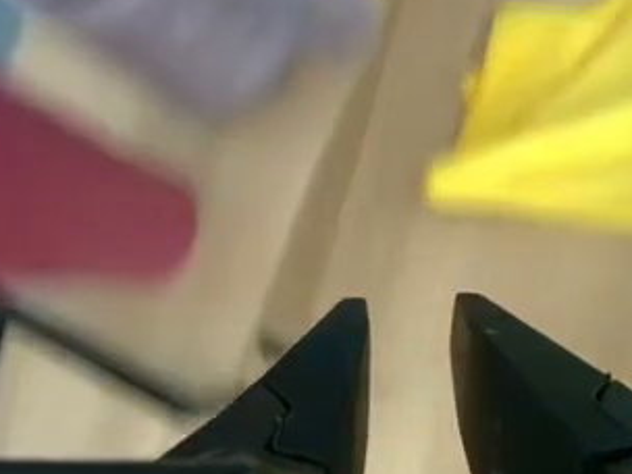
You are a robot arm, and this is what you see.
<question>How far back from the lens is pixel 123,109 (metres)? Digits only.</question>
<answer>0.351</answer>
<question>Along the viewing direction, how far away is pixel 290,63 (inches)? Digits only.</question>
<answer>12.3</answer>
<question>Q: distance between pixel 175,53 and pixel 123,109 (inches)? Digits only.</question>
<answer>4.2</answer>
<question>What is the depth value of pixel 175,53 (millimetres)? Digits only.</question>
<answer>256</answer>
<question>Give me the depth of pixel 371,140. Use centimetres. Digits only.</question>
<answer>46.2</answer>
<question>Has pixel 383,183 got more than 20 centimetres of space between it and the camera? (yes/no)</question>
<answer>Yes</answer>
